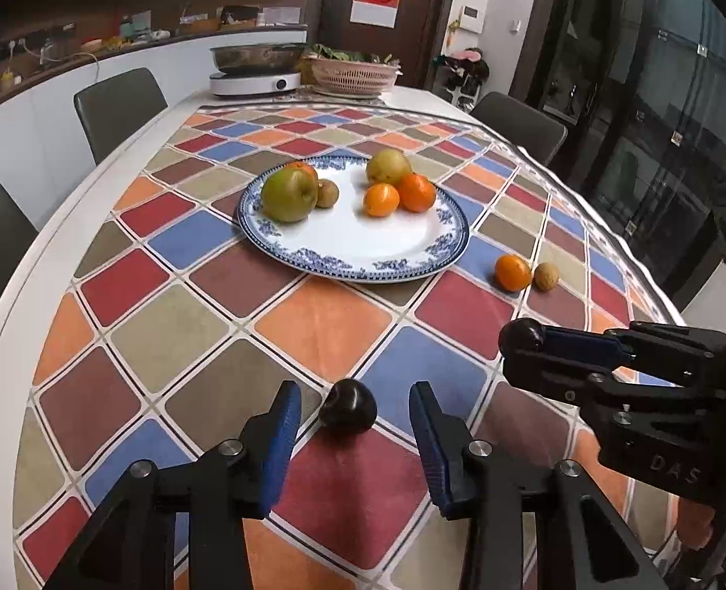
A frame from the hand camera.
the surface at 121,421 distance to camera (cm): 12.8
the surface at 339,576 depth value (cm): 9.9
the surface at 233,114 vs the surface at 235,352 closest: surface at 235,352
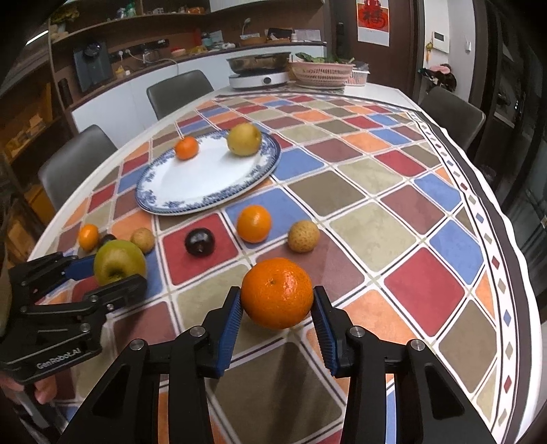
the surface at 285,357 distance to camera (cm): 12.3
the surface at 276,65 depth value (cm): 59.1
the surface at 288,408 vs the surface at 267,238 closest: surface at 288,408
